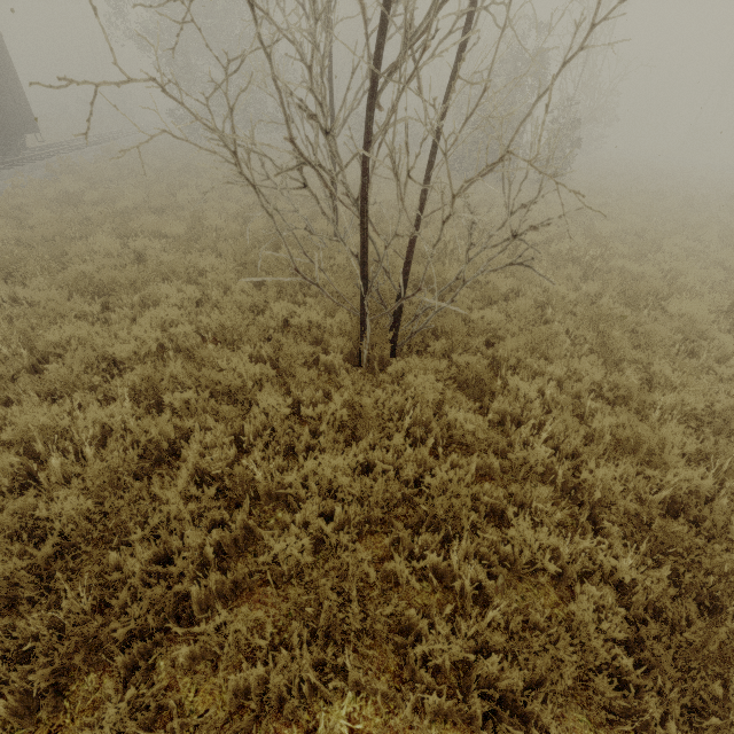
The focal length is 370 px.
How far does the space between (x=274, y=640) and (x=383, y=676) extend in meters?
0.84

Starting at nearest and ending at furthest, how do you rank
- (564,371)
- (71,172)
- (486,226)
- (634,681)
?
(634,681) → (564,371) → (486,226) → (71,172)

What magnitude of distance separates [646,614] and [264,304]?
6364 mm

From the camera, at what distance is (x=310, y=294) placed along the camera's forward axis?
284 inches

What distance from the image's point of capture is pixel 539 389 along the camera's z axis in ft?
16.4

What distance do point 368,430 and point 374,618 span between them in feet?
6.66

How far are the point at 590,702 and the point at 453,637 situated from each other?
977mm

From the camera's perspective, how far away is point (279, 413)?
4141 millimetres

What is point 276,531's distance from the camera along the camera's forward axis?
3.10 m

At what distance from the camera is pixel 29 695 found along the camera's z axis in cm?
236

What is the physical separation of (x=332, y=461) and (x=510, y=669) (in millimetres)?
1971

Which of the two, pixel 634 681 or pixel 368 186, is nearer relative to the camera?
pixel 634 681

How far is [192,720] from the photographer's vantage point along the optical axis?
2.30 m

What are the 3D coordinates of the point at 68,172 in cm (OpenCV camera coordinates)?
(-1328, -864, 1631)

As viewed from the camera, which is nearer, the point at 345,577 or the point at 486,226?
the point at 345,577

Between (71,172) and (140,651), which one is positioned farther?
(71,172)

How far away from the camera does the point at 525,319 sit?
6.52 m

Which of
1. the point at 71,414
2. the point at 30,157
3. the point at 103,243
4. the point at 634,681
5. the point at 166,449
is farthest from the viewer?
the point at 30,157

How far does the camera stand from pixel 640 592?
2.70 meters

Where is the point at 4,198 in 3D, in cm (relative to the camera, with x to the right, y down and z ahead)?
(-1137, -526, 1150)

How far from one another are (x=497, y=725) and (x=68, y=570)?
11.5 ft

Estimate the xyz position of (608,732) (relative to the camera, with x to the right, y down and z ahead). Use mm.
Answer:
(1578, 2387, 2398)

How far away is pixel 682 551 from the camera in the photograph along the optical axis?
3.01 meters
